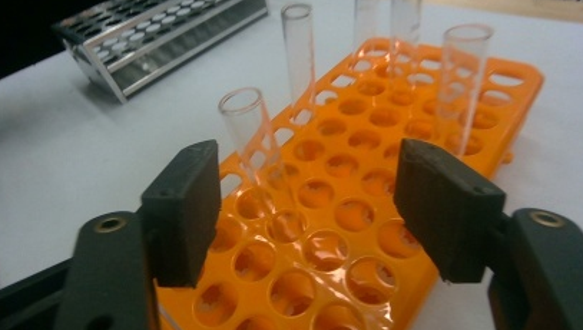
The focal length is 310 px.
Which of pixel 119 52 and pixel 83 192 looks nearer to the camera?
pixel 83 192

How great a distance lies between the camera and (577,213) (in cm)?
17.8

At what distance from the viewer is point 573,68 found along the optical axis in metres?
0.26

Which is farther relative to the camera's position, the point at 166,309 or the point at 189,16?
the point at 189,16

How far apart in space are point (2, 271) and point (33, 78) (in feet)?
1.11

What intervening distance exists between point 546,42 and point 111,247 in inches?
14.94

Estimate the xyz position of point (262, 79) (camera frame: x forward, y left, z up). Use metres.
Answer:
(0.331, 0.031, 0.091)

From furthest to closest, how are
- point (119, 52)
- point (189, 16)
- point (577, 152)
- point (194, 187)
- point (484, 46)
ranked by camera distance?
1. point (189, 16)
2. point (119, 52)
3. point (577, 152)
4. point (484, 46)
5. point (194, 187)

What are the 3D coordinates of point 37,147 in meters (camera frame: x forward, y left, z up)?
(0.318, 0.265, 0.019)

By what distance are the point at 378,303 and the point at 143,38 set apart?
0.36 metres

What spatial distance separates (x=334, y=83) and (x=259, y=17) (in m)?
0.27

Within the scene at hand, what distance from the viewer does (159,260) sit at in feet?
0.23

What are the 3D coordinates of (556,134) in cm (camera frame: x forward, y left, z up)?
(21.8, -18.4, 2.1)

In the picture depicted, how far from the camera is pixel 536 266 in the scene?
0.06 meters

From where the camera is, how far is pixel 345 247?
13.5 centimetres

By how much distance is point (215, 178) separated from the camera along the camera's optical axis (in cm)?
9.4

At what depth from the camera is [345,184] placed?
0.515ft

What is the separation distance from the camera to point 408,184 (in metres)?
0.09

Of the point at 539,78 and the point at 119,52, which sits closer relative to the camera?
the point at 539,78

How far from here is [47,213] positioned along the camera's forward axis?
250 mm

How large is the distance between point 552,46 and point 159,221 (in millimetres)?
363

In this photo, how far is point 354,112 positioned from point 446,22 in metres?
0.23

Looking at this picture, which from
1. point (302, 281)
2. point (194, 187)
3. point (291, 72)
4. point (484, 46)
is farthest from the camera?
point (291, 72)
